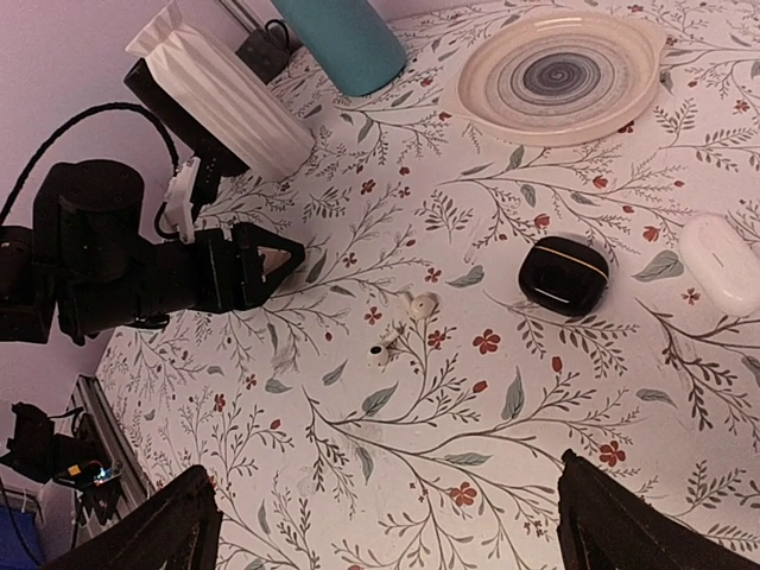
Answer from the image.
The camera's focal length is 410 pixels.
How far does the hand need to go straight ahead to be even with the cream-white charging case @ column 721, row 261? about 0.093 metres
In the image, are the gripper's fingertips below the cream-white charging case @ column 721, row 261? yes
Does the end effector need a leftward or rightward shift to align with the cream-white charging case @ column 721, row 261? right
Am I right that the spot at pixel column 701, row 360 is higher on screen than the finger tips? yes
